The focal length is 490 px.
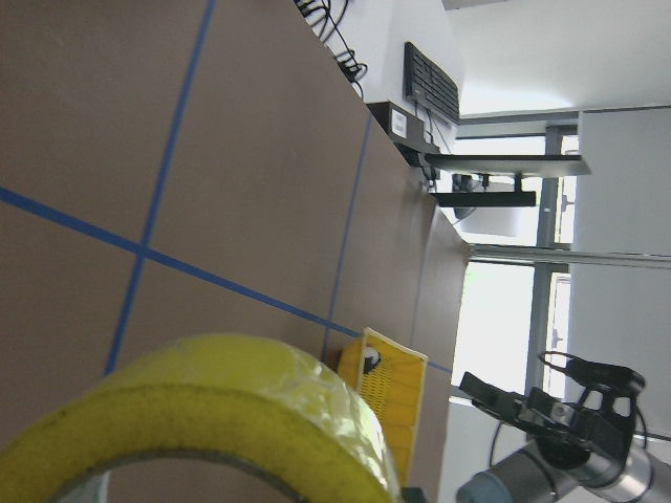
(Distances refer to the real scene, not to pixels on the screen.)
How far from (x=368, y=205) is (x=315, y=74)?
0.903 feet

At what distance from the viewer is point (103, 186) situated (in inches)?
17.65

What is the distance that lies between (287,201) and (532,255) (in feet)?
3.38

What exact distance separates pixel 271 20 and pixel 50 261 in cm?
41.7

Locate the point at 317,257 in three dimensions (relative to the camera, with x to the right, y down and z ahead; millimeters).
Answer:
(-29, 6, 778)

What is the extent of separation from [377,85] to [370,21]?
0.433 ft

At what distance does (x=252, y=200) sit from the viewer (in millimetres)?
631

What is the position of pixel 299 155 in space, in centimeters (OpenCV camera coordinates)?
(-5.3, -14.4, 71.5)

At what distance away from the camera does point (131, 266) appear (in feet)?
1.58

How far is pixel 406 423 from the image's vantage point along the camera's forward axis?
1.01m

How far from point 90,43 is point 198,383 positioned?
1.403ft

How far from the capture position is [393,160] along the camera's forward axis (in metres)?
1.01

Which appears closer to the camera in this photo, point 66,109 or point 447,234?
point 66,109

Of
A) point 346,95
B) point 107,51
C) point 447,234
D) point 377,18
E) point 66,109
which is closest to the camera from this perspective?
point 66,109

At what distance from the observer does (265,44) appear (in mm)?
631

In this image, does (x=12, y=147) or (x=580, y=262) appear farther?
(x=580, y=262)

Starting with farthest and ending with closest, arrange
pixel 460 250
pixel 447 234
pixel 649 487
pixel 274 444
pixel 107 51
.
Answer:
pixel 460 250
pixel 447 234
pixel 649 487
pixel 107 51
pixel 274 444

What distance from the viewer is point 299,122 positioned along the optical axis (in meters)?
0.71

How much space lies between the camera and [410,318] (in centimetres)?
115.2

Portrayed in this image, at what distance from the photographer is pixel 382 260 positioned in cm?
99.1

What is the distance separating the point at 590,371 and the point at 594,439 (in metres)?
0.08

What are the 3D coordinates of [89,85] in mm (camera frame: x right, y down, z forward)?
(-217, -149, 429)

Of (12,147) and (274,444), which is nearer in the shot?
(274,444)
